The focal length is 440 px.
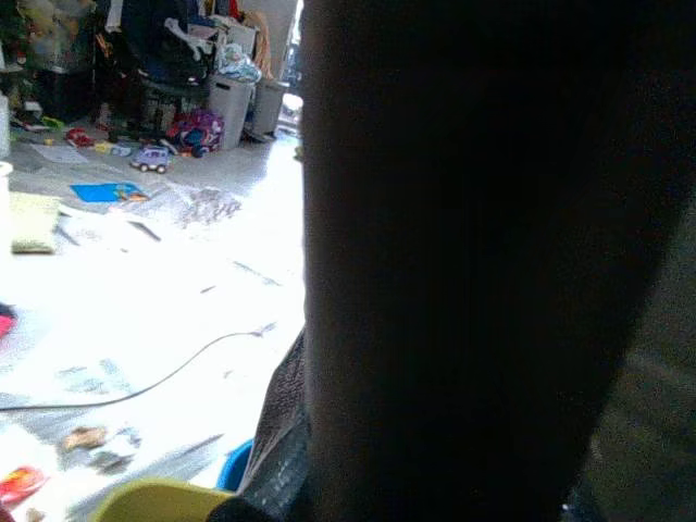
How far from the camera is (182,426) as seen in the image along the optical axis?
1.03 meters

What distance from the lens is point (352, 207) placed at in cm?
6.1

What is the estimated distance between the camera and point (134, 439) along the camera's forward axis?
0.97 m

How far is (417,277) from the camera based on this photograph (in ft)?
0.20

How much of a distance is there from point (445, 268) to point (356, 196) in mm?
16

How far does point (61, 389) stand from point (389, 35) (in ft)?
4.05

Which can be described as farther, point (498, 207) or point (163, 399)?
point (163, 399)

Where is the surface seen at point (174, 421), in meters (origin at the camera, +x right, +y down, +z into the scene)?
(-0.406, 0.395, 1.045)

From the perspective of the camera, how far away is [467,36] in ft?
0.19

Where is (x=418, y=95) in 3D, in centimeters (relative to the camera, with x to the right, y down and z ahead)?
(0.9, -2.1, 5.8)

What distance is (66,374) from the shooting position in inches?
42.36

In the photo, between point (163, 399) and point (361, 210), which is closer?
point (361, 210)

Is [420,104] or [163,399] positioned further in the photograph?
[163,399]

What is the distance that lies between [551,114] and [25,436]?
46.03 inches

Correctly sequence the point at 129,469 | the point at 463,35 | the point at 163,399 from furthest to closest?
1. the point at 163,399
2. the point at 129,469
3. the point at 463,35

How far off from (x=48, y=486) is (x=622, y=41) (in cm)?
109.8

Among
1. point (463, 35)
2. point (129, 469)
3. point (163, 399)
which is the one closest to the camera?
point (463, 35)

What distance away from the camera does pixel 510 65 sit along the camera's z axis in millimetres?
57

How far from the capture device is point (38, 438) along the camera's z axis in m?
0.92

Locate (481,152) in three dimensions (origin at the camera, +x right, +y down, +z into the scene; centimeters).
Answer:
(1.8, -1.3, 5.8)

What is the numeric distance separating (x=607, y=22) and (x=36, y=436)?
1173mm

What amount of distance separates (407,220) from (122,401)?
3.889ft

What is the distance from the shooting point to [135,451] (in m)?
0.95
